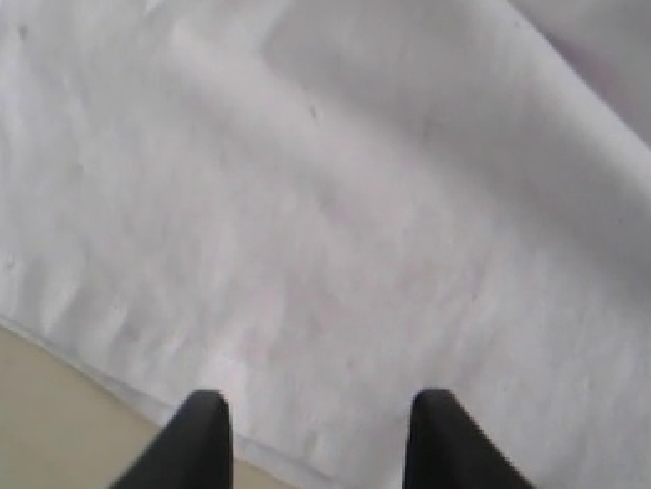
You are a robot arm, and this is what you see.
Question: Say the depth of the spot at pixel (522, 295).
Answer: Approx. 21 centimeters

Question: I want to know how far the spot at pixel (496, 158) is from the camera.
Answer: Approx. 22 centimeters

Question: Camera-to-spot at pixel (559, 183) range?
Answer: Approx. 21 centimeters

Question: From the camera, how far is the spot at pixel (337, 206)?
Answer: Approx. 24 centimeters

